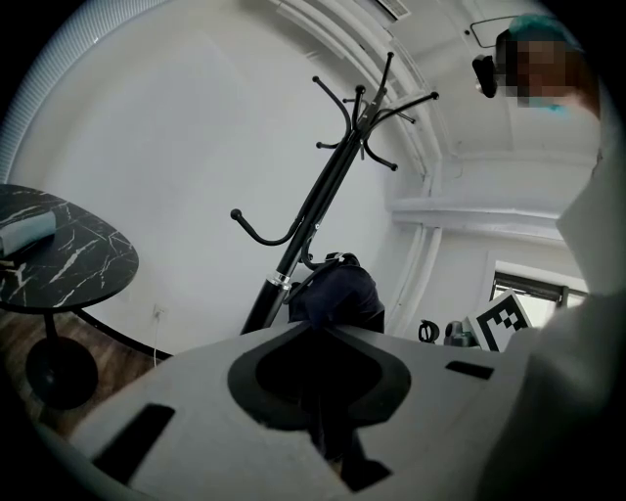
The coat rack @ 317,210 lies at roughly 10.8 inches from the camera.
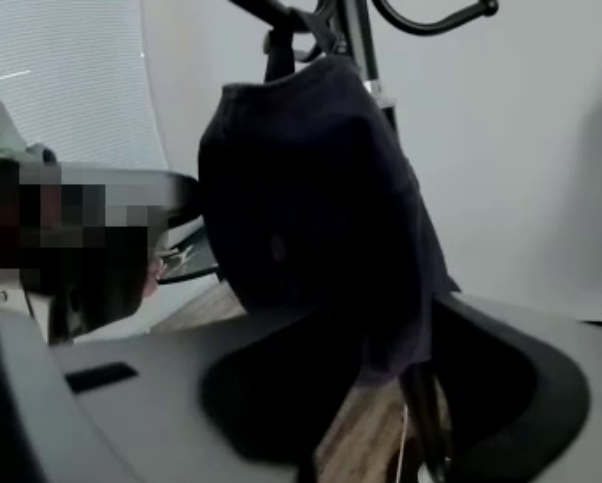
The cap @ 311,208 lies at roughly 4.2 inches from the camera.
